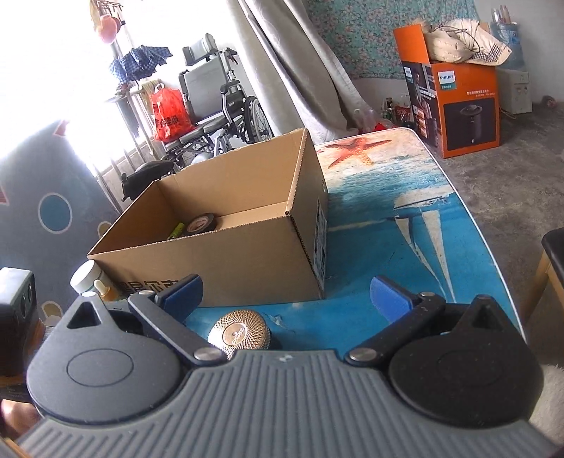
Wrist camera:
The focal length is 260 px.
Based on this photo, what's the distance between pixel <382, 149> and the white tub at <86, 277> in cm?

55.7

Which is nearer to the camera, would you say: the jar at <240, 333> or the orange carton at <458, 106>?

jar

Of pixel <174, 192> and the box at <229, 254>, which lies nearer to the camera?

box at <229, 254>

